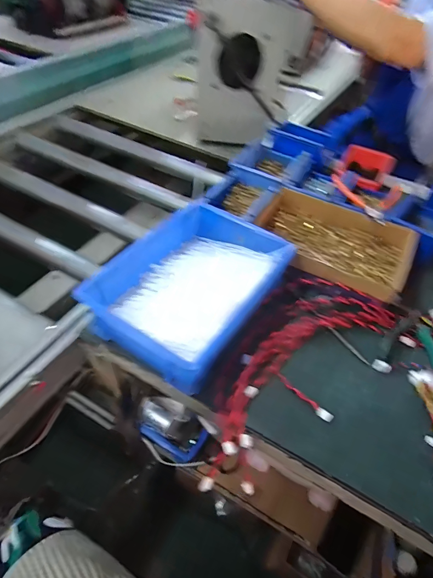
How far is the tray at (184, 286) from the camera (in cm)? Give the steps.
Edge pixels: (231, 214), (129, 353)
Real size ≈ 27.2 cm
Size in pixels = √((231 - 129)² + (353 - 214)²) = 172 px
Focal length ≈ 340 px
Distance from the camera = focal length × real size / size in pixels = 340 × 27.2 / 172 = 53.8 cm
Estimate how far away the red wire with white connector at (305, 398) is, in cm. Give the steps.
Edge pixels: (277, 377), (332, 420)
Real size ≈ 9.6 cm
Size in pixels = √((332 - 277)² + (420 - 377)²) = 70 px
Distance from the camera = focal length × real size / size in pixels = 340 × 9.6 / 70 = 46.6 cm
